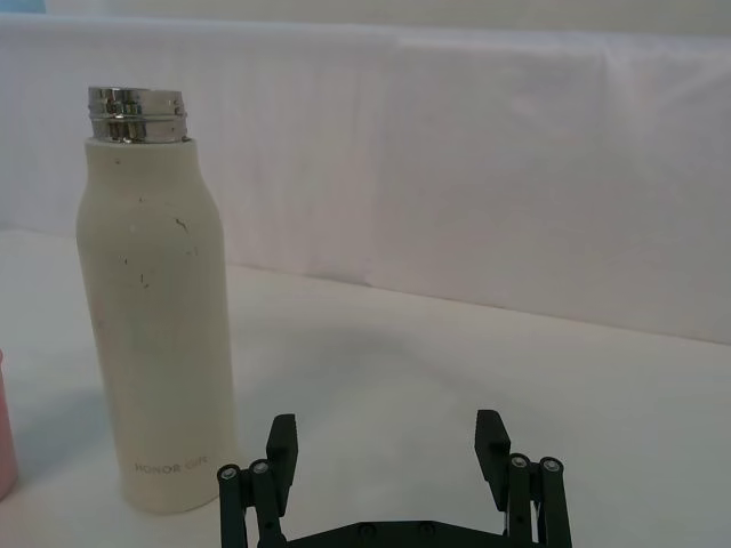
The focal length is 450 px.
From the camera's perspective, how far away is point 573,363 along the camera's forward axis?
0.43m

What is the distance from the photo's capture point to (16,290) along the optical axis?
52.2 cm

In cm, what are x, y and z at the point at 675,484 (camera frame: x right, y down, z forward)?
(20.2, 13.5, 29.5)

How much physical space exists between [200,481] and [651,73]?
0.50 meters

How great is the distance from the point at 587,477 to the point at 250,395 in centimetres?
25.5

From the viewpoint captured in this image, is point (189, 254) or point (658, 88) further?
point (658, 88)

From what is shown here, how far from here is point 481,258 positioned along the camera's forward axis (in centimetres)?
52.5

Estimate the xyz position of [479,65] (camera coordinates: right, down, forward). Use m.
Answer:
(0.112, -0.221, 0.457)

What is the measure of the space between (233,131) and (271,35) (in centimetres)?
11.9

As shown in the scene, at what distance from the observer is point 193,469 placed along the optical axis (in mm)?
247

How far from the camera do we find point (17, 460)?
0.29m

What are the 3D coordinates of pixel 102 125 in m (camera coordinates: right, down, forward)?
(-0.109, -0.064, 0.182)

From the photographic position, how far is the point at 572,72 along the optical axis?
0.43 metres

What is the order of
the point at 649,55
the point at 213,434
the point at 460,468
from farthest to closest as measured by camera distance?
1. the point at 649,55
2. the point at 460,468
3. the point at 213,434

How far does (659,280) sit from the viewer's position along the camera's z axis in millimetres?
481

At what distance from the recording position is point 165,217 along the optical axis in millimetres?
194

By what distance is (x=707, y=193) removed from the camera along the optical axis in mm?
439

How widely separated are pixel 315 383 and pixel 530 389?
187mm

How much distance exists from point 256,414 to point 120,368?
14.7 centimetres

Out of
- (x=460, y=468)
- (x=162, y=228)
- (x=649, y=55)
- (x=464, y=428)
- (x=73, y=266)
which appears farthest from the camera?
(x=73, y=266)

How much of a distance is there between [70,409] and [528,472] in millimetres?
341

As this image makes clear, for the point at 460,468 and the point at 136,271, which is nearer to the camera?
the point at 136,271
